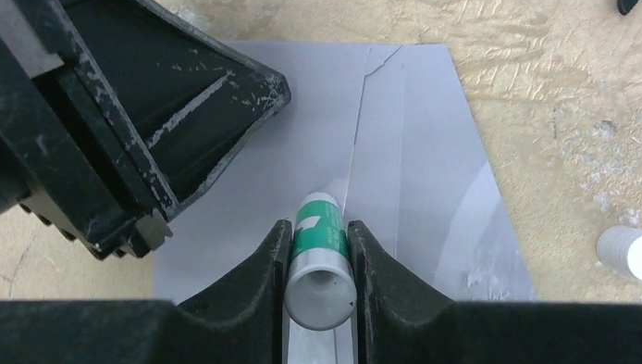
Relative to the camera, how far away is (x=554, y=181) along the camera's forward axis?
176 mm

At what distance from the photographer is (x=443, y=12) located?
0.584 feet

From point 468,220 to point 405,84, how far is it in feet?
0.219

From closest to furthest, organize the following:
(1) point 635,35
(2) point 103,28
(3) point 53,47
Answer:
(3) point 53,47
(2) point 103,28
(1) point 635,35

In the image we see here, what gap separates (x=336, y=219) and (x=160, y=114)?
2.71 inches

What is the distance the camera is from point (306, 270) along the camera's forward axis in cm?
10.8

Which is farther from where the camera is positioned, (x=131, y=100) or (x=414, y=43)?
(x=414, y=43)

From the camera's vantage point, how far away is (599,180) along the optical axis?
17.4 centimetres

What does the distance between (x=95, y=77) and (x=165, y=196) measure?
0.116 ft

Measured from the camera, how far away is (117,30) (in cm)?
11.1

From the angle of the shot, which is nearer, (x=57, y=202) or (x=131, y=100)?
(x=57, y=202)

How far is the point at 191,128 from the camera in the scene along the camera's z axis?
133mm

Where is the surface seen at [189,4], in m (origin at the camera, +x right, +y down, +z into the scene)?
(-0.060, -0.082, 0.185)

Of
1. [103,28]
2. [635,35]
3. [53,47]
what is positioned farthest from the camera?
[635,35]

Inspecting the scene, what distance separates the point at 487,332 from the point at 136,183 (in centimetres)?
9.3

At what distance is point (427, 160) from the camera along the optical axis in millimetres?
178

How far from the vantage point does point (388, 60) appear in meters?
0.179

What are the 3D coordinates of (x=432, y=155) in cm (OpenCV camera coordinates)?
(5.0, -1.2, 17.8)

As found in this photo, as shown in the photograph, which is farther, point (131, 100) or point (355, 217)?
point (355, 217)

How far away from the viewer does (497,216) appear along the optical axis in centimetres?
17.7

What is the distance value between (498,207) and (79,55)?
16.4 centimetres

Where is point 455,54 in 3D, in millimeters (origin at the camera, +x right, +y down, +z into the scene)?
(60, -57, 178)
